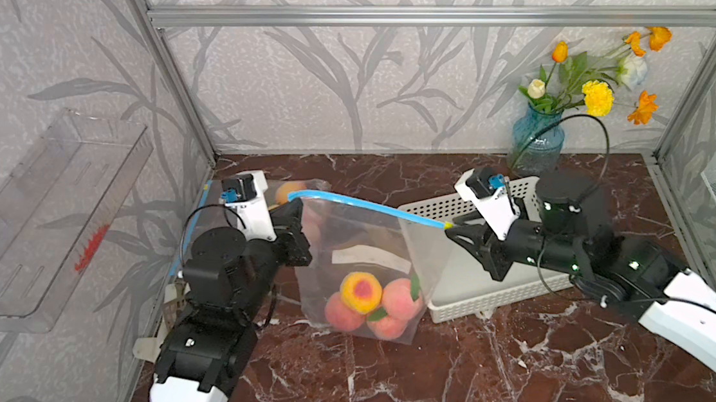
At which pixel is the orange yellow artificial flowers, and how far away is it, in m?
(588, 84), 0.946 m
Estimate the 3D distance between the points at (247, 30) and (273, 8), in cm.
8.5
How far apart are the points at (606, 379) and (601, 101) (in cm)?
53.2
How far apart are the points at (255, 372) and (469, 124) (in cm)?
75.2
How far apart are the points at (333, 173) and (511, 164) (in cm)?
44.6
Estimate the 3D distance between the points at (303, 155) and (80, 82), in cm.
52.5
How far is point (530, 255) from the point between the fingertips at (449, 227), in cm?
14.1
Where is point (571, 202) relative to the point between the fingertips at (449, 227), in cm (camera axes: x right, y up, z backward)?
11.5, 3.9, 18.4
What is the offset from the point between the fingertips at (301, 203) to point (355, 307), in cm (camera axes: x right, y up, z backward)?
6.6, -18.4, -11.7
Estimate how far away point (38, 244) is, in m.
0.722
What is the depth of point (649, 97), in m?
0.939
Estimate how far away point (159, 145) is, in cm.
105.2
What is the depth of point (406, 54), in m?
1.057
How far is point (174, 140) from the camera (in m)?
1.112
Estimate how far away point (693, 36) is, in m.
1.026
